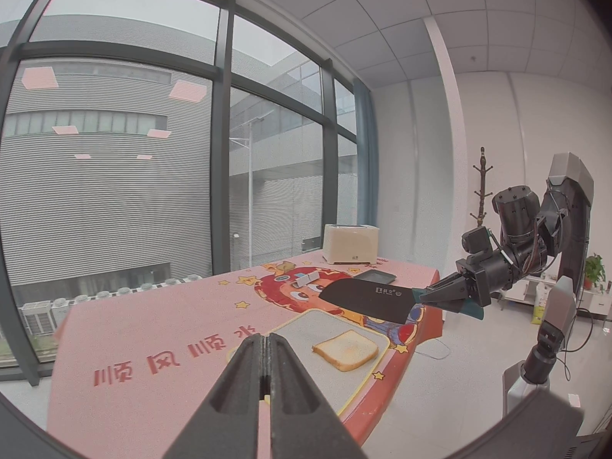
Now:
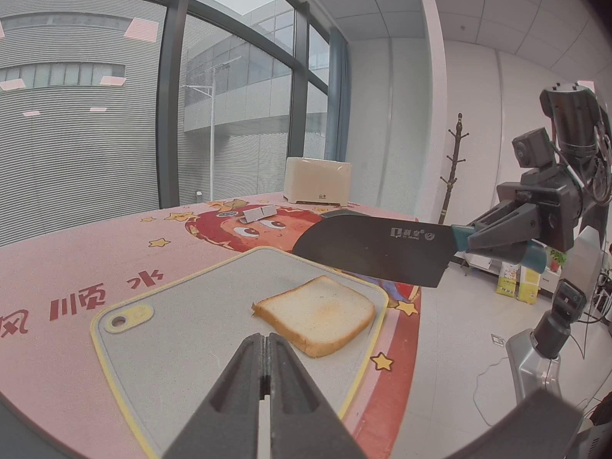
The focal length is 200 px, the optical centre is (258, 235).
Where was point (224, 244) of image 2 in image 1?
[286, 306]
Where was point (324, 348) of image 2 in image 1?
[348, 367]
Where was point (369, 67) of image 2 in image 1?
[392, 110]
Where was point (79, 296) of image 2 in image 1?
[206, 342]
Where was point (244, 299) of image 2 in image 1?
[307, 343]
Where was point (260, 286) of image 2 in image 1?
[314, 335]
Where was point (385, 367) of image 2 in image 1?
[379, 378]
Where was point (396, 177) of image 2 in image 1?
[428, 216]
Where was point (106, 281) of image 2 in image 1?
[219, 332]
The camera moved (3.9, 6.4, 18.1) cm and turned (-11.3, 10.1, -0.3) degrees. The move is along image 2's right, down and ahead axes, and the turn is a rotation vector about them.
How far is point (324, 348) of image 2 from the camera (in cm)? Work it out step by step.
Match in image 1: (348, 367)
Lens distortion: too large to triangulate
Depth ≈ 13.2 cm
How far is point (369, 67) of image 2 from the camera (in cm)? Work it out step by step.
Match in image 1: (392, 110)
Lens distortion: too large to triangulate
Depth ≈ 203.1 cm
